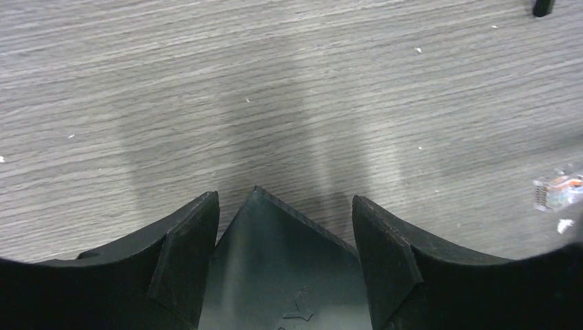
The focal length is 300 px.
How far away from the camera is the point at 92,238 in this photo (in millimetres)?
153

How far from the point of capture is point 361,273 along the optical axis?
13.4 cm

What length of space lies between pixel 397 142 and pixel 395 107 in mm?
19

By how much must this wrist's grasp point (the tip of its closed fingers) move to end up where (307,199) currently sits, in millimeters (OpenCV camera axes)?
(11, -1, 10)

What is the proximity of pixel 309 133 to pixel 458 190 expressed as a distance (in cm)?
8.9

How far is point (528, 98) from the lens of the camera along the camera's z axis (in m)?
0.164

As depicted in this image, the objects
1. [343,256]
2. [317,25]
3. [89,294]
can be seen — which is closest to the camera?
[89,294]

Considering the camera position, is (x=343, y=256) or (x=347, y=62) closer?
(x=343, y=256)

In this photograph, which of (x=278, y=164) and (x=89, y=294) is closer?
(x=89, y=294)

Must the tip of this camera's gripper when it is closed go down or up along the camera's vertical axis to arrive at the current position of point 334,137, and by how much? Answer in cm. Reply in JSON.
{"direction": "up", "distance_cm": 3.4}

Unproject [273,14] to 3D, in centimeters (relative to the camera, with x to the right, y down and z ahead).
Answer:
(-0.9, -7.9, 15.4)

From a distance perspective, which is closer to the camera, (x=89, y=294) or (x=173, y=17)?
(x=89, y=294)

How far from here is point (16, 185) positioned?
15.0cm

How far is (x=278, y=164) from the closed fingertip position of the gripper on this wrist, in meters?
0.021

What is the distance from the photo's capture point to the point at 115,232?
0.505 ft

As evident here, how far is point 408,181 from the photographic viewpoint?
0.162m

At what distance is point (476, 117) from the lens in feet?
0.534

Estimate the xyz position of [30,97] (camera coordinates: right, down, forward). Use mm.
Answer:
(-132, -35, 148)

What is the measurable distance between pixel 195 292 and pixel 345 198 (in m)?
0.087

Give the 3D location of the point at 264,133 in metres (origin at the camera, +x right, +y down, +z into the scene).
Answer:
(-0.014, -0.018, 0.156)

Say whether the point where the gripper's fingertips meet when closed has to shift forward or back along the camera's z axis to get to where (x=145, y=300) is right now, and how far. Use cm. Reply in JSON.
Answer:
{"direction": "back", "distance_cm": 7.6}

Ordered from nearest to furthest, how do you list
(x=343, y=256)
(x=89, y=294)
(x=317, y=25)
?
1. (x=89, y=294)
2. (x=343, y=256)
3. (x=317, y=25)

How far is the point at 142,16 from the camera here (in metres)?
0.150

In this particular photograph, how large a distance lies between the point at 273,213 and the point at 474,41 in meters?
0.143

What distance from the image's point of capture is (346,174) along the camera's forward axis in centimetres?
16.0

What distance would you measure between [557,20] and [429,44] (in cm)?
7.4

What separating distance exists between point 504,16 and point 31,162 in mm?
262
